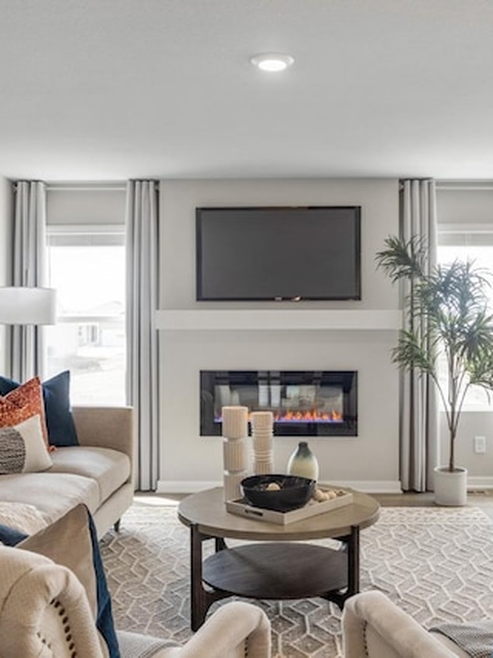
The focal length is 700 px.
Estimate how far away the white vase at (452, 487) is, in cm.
502.0
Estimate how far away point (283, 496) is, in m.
2.926
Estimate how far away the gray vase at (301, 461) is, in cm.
335.2
